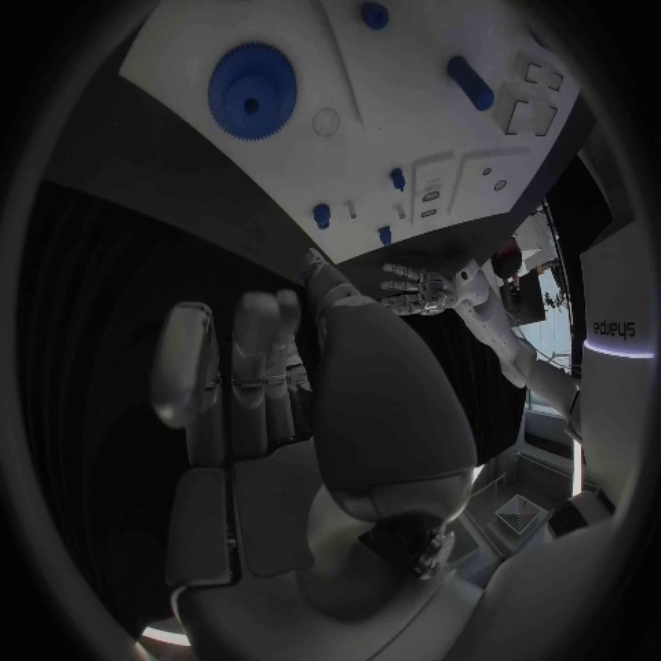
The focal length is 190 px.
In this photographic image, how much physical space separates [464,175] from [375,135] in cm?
13.6

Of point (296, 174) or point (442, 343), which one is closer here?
point (296, 174)

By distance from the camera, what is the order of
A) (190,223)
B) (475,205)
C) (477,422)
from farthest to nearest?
1. (477,422)
2. (475,205)
3. (190,223)

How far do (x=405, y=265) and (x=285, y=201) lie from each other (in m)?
0.372

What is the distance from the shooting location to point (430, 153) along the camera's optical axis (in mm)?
151

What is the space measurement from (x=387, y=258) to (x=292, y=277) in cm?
22.5

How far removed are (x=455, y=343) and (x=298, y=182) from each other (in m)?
1.346

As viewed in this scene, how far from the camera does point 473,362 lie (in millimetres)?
1094

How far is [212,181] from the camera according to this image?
0.145 metres

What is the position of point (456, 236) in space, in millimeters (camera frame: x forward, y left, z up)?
(331, -291, 168)

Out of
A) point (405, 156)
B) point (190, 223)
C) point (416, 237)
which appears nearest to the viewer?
point (405, 156)

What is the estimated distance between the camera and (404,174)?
0.182m

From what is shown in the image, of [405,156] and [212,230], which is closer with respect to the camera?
[405,156]

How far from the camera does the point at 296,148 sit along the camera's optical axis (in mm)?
138

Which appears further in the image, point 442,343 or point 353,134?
point 442,343

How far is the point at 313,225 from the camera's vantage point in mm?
252

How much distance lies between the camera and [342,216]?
246mm

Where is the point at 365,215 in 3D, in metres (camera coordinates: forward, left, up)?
(0.251, -0.059, 0.136)

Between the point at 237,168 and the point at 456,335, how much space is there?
4.728ft

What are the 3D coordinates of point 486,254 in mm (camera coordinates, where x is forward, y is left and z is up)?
(433, -508, 192)

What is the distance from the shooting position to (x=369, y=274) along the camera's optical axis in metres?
0.487

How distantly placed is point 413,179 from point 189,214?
0.904ft

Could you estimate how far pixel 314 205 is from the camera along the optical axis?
0.706ft
